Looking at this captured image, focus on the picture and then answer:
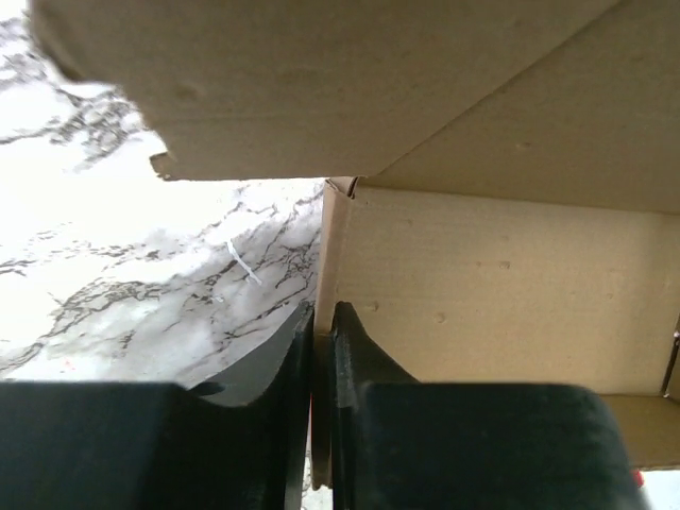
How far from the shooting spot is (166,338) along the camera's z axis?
6.89 inches

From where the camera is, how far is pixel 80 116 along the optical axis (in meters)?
0.168

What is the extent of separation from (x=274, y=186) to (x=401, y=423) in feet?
0.576

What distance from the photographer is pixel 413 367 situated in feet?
0.599

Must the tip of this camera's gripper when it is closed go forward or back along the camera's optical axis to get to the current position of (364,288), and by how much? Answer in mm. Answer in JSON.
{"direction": "forward", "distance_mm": 19}

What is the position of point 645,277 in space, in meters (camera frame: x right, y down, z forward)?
(0.144, 0.008, 0.197)

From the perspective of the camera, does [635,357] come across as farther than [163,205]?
Yes

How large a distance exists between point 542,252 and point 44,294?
206 mm

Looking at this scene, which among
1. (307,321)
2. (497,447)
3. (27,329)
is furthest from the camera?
(27,329)

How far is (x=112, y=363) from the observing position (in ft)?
0.547

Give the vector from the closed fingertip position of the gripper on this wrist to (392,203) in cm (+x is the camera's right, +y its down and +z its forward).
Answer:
(2.6, -4.0, 1.2)

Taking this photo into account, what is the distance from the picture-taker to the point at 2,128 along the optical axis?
0.157m

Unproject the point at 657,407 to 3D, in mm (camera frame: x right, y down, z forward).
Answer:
(150, 70, 197)

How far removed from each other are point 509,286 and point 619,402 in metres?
0.086

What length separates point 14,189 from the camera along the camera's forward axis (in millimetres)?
158

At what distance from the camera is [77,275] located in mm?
164

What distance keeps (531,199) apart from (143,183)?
16.2 centimetres

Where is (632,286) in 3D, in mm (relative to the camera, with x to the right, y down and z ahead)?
(138, 12, 196)

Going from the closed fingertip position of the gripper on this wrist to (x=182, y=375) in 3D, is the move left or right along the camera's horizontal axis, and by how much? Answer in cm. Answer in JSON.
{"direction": "left", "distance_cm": 6.2}

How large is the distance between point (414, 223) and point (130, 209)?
118 millimetres

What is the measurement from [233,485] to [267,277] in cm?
14.1

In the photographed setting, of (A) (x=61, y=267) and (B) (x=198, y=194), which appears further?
(B) (x=198, y=194)

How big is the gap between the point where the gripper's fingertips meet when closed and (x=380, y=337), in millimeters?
38

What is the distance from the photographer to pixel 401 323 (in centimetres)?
17.7

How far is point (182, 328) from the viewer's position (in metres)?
0.178

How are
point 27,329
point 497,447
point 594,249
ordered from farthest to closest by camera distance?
1. point 594,249
2. point 27,329
3. point 497,447

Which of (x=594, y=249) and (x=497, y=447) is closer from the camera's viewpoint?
(x=497, y=447)
